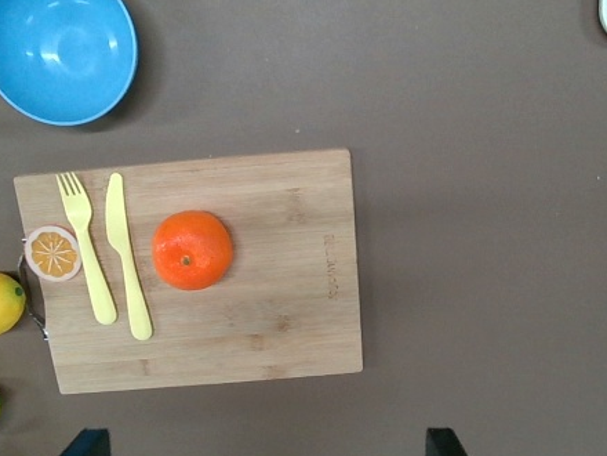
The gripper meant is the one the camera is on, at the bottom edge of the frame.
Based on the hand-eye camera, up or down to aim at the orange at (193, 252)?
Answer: up
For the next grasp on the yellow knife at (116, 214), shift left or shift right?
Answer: left
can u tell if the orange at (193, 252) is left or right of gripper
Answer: left
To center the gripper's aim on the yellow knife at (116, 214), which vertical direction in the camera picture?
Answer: up
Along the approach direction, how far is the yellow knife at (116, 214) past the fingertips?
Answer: 37.0 cm
